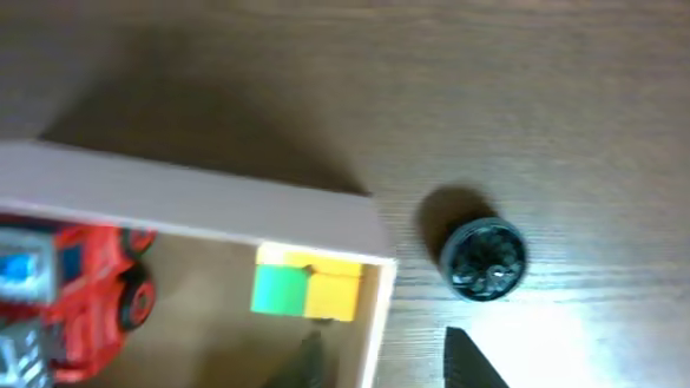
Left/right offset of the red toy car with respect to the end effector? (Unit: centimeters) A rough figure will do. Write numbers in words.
fourteen centimetres to the left

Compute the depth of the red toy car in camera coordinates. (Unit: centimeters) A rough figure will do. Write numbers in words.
eighteen centimetres

